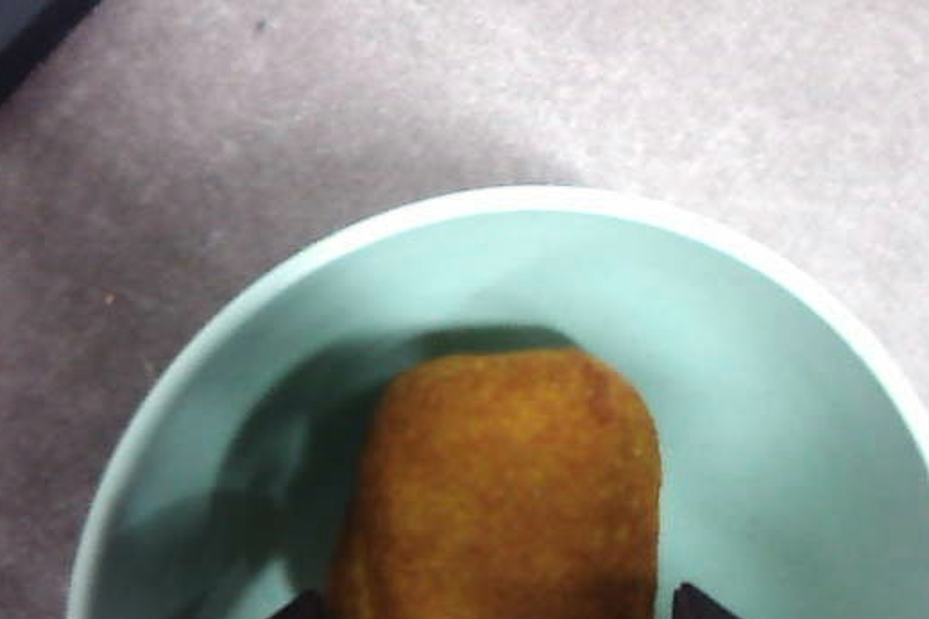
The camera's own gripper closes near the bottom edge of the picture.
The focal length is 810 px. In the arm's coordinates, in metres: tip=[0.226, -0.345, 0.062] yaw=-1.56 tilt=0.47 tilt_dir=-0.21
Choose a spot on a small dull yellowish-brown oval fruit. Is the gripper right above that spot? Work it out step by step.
Small dull yellowish-brown oval fruit: pixel (498, 566)
Where the gripper would land: (508, 611)
Error right in the picture ≈ -0.003 m
Error up in the picture ≈ 0.008 m
Picture right, in the arm's axes = (cos(yaw), sin(yaw)) = (cos(-1.56), sin(-1.56)) = (0.011, -1.000)
Picture up, in the arm's axes = (-sin(yaw), cos(yaw)) = (1.000, 0.011)
Move = error right × picture right + error up × picture up = -0.003 × (0.011, -1.000) + 0.008 × (1.000, 0.011) = (0.008, 0.003) m
Target = tip + move = (0.226, -0.345) + (0.008, 0.003) = (0.234, -0.342) m
Length of the move = √(0.008² + 0.003²) = 0.009 m
Lined up (within 0.02 m)? 0.009 < 0.02, so yes
